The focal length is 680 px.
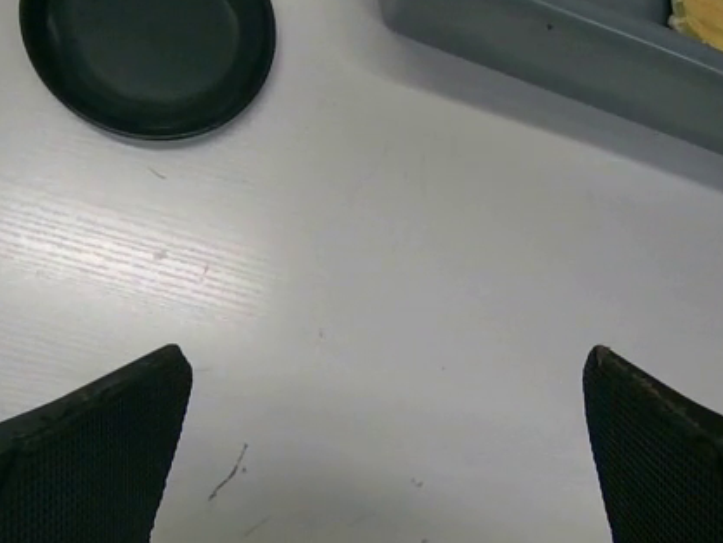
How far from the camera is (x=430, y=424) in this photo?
46.4 centimetres

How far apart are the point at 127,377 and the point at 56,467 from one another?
2.8 cm

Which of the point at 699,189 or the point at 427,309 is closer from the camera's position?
the point at 427,309

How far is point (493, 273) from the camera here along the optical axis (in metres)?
0.484

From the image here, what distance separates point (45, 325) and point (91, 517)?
0.341 m

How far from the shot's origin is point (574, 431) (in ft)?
1.603

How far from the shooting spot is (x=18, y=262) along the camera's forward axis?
0.415 meters

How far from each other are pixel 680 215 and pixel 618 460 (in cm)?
46.4

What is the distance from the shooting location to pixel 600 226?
50.8 cm

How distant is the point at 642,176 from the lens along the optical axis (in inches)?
20.46

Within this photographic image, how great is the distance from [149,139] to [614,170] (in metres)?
0.336

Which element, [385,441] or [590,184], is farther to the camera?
[590,184]

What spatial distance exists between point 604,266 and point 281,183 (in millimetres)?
248

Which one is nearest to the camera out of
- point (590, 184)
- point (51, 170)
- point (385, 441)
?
point (51, 170)

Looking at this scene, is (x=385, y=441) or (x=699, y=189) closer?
(x=385, y=441)

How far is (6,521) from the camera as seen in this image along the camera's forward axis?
3.37 inches

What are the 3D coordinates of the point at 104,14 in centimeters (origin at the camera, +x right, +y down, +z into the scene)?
(-15.8, -15.8, 43.1)

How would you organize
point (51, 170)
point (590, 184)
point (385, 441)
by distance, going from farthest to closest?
point (590, 184), point (385, 441), point (51, 170)

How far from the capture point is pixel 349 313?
1.502ft

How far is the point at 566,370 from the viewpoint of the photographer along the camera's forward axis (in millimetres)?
491

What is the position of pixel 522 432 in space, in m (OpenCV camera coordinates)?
(0.116, 0.115, 0.479)

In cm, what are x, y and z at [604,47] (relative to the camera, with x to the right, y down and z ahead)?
(14.1, -12.9, 38.5)

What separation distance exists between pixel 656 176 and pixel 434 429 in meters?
0.265
